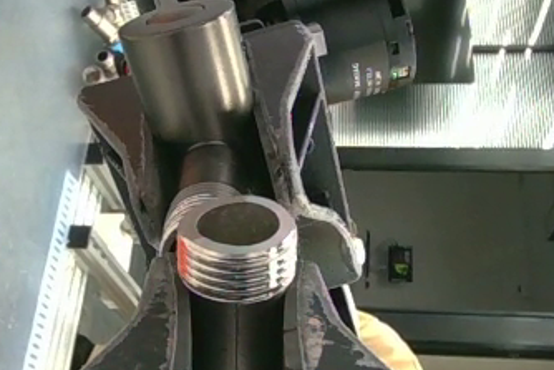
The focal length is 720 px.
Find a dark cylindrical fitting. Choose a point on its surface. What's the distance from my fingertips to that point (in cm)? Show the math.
Where the fingertips would meet: at (242, 258), depth ≈ 14.9 cm
Dark cylindrical fitting: at (179, 40), depth ≈ 16.8 cm
Forward = object depth - fingertip depth = 16.8 - 14.9 = 1.9 cm
Right of the fingertips ≈ -1.5 cm
Down from the fingertips ≈ -4.9 cm
Total distance = √(forward² + right² + down²) = √(1.9² + (-1.5)² + (-4.9)²) = 5.5 cm
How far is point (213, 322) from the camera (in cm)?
10.0
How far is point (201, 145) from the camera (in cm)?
17.7
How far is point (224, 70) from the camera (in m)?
0.17
